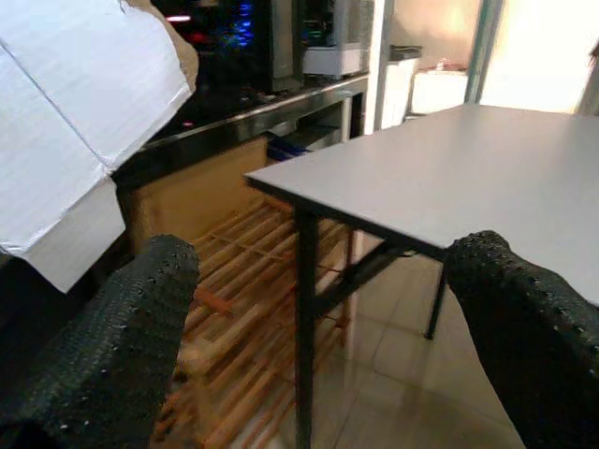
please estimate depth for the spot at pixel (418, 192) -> 42.5cm
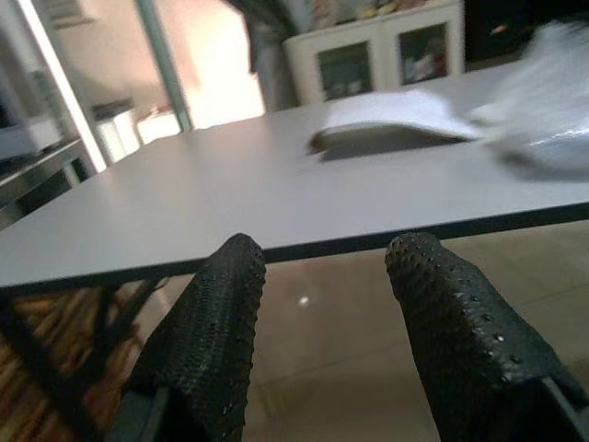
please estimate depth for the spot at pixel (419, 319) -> 7.9cm
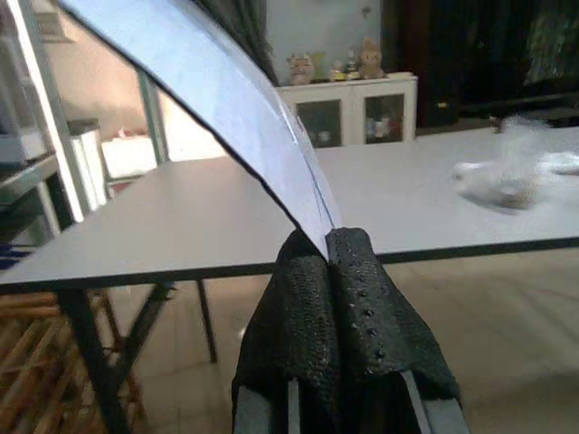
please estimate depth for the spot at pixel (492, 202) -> 53.4cm
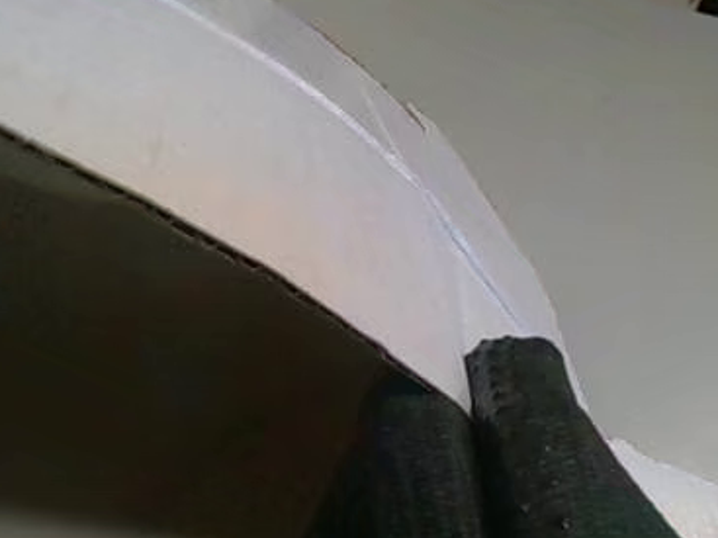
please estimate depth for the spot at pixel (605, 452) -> 7.0cm
